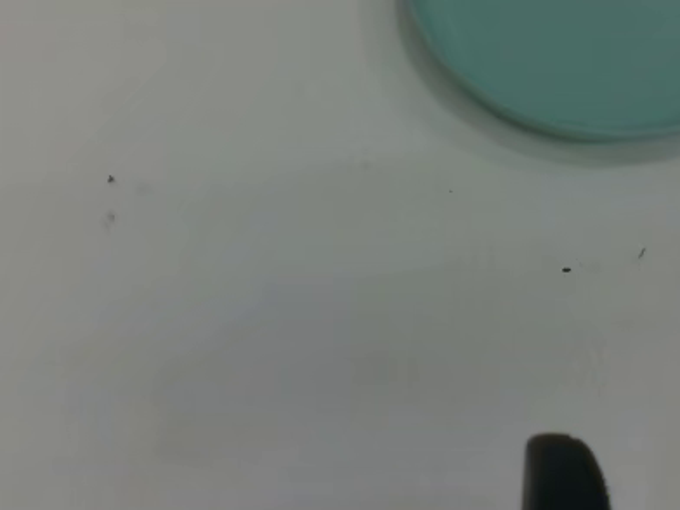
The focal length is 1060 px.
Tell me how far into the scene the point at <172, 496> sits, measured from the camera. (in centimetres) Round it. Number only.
42
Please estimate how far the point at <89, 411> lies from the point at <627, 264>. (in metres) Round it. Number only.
0.24
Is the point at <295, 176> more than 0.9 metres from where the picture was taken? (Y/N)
N
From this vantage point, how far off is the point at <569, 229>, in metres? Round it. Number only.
0.47
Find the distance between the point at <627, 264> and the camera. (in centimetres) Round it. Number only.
47
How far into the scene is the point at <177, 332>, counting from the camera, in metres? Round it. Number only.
0.46
